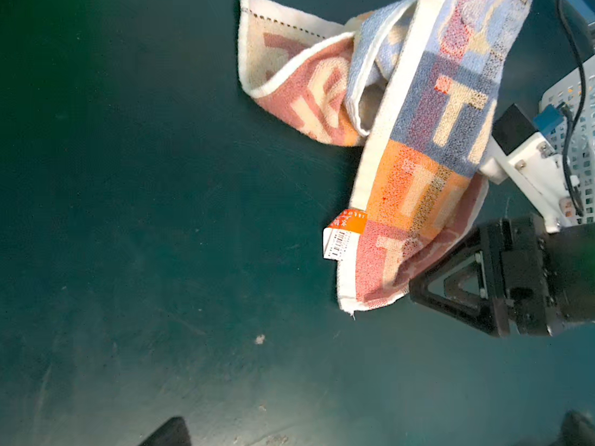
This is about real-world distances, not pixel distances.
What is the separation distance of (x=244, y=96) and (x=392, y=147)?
0.325ft

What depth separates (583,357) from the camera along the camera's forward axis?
0.447 metres

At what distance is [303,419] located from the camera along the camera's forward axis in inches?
9.76

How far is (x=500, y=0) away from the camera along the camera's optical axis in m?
0.192

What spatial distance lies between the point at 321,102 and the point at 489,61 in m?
0.110

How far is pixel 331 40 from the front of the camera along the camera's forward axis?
22.0 cm

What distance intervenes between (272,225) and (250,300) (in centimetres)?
4.5

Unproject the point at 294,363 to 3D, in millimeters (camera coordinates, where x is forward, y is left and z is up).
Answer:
(247, -1, -85)

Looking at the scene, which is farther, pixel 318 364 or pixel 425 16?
pixel 318 364

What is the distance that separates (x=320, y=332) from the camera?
0.841ft

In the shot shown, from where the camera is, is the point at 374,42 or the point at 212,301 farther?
the point at 212,301

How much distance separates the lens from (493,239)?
7.76 inches

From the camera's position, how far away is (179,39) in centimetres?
22.4

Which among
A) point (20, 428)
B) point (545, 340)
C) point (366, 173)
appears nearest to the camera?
point (20, 428)

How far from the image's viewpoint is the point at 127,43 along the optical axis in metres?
0.212

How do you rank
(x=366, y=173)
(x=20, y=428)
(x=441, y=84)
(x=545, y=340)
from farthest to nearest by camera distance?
(x=545, y=340) > (x=366, y=173) > (x=441, y=84) > (x=20, y=428)

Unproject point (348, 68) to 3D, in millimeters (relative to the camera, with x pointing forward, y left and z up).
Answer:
(225, -33, 91)

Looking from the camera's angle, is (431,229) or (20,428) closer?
(20,428)

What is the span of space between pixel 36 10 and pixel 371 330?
0.846 feet

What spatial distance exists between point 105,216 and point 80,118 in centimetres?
4.6

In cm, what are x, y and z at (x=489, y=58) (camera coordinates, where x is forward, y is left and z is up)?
(20.4, -12.0, 9.6)

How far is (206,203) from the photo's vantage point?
0.744 feet

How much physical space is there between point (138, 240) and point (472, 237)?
0.621ft
